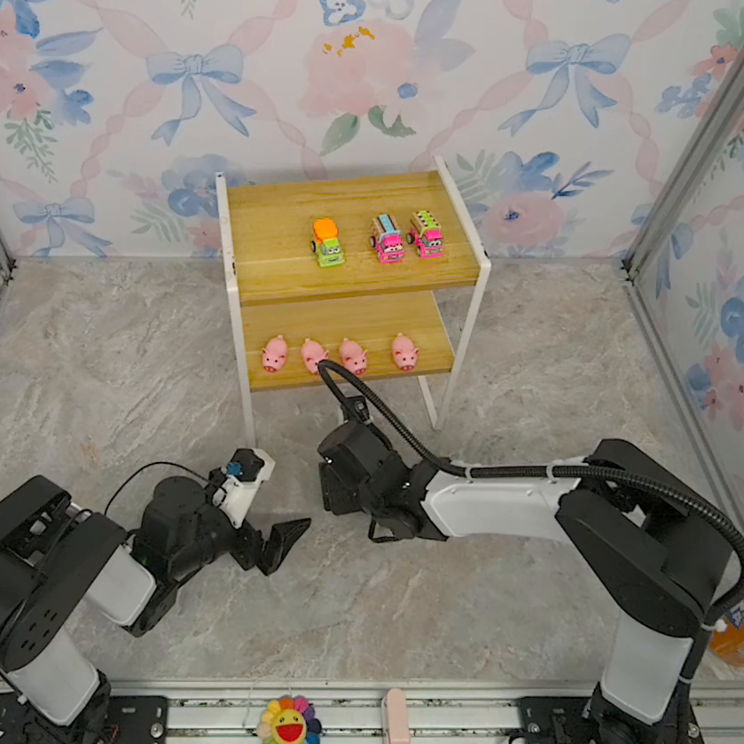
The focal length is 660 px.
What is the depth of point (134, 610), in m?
0.662
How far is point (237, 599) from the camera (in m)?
0.852
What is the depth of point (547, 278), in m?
1.200
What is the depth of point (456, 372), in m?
0.883
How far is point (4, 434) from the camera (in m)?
1.006
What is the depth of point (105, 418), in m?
1.025
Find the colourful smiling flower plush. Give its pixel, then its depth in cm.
(290, 727), 75.6 cm
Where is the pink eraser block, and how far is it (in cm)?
(399, 737), 72.7 cm
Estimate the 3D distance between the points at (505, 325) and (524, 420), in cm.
19.0
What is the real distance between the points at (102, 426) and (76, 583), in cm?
53.6
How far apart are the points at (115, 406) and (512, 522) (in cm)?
64.5
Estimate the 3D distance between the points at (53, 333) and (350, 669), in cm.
70.0
